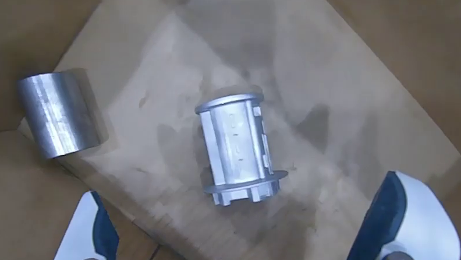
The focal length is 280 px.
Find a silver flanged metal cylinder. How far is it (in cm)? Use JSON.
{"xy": [234, 132], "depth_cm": 17.1}
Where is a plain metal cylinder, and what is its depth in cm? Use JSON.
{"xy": [58, 115], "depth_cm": 18.1}
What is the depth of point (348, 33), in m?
0.198
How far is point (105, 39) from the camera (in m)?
0.200
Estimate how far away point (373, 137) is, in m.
0.216
